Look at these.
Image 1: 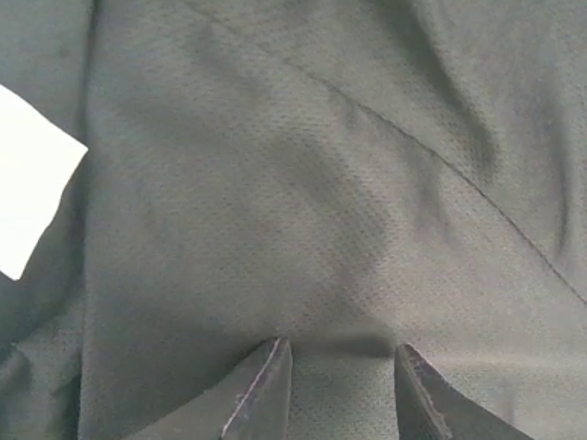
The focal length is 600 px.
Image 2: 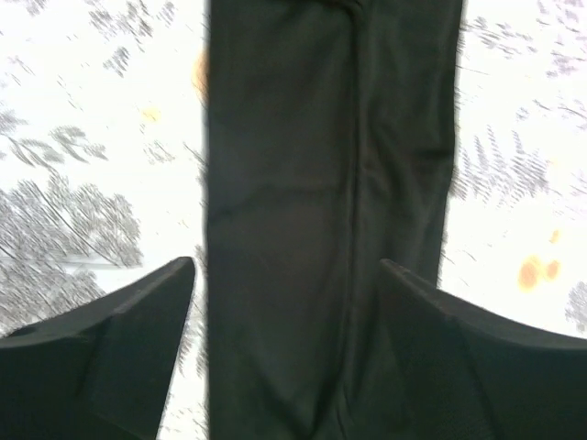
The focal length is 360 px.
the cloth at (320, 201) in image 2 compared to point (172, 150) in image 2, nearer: point (172, 150) in image 2
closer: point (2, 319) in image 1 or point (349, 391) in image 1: point (2, 319) in image 1
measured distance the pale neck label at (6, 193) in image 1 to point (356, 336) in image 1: 3.3 inches
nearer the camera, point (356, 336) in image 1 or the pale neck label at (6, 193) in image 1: the pale neck label at (6, 193) in image 1
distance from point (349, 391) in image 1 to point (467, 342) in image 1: 1.3 inches
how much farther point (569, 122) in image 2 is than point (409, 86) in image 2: 3.6 inches
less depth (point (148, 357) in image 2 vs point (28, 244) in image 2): point (148, 357) in image 2
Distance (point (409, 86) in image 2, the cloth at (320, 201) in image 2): 4.8 inches
